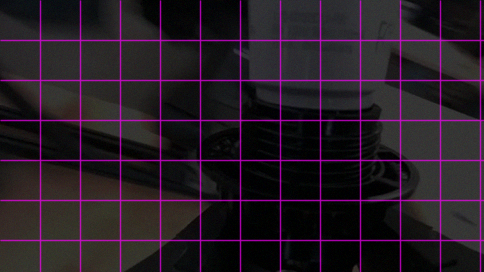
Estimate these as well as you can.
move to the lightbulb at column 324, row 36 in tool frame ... Right: 2 mm; up: 55 mm; back: 24 mm
